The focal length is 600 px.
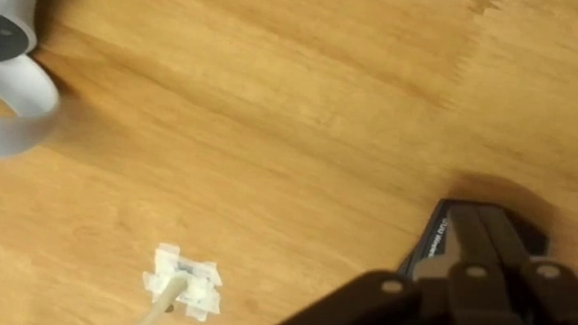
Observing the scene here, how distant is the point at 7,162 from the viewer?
0.36 metres

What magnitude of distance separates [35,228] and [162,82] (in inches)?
5.24

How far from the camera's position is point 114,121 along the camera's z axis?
32.8cm

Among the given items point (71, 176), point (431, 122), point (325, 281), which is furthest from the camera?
point (71, 176)

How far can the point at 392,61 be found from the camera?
0.27 meters

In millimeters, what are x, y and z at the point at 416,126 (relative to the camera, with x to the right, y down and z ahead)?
(59, -17, 275)

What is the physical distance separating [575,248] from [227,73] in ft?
0.61

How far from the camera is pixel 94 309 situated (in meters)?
0.39

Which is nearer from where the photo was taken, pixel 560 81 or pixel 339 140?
pixel 560 81

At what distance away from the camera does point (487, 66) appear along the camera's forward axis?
0.26 m

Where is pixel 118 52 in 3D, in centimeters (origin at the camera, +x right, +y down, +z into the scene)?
(-8.3, -5.4, 31.1)

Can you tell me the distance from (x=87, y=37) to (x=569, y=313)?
0.27 meters

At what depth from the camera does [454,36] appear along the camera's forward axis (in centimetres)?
25.5

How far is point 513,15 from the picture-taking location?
0.800 feet

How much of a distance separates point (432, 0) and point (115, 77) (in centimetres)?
16.3

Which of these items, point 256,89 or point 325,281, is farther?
point 325,281

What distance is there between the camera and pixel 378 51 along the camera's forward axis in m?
0.27

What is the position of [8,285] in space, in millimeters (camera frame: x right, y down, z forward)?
(-174, 78, 400)

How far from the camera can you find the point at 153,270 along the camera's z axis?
358 mm

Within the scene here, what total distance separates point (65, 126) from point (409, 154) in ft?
0.61

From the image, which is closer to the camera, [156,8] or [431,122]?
[431,122]

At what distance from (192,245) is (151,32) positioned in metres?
0.12

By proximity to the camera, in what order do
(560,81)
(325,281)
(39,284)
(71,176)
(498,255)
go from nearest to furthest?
(498,255) < (560,81) < (325,281) < (71,176) < (39,284)
